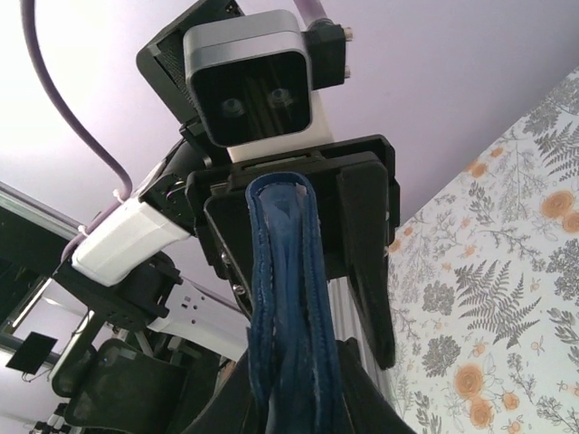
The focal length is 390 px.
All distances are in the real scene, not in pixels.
dist the spot at pixel (150, 159) to the spot at pixel (317, 97) ... 63.6 cm
Euclidean distance the spot at pixel (452, 115) to the spot at pixel (485, 45) ... 11.6 cm
the spot at pixel (150, 159) depth from viewpoint ... 73.9 cm
